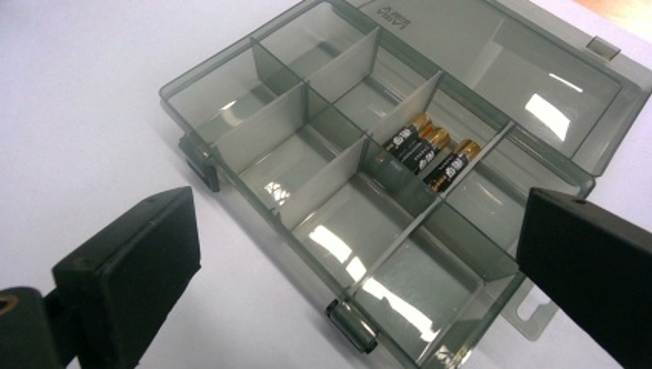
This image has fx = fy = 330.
need distance the spot at x=540, y=68 to the spot at x=137, y=86
I need it in m.
0.290 m

In this picture, how far from the camera is the spot at x=137, y=86 in m?
0.232 m

the depth at the spot at x=73, y=65 in m?
0.239 m

What's the 3D distance the spot at x=73, y=65 to the spot at x=463, y=309 in m?
0.303 m

